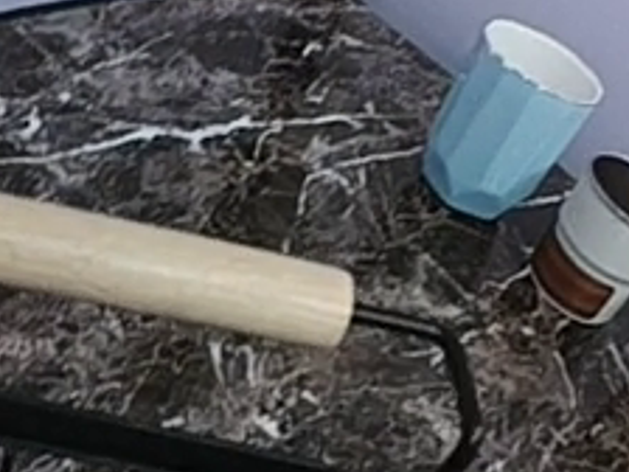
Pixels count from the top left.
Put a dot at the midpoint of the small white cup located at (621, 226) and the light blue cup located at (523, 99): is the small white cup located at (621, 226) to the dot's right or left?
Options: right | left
right
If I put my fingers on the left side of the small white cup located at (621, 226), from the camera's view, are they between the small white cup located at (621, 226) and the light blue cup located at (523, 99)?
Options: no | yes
yes
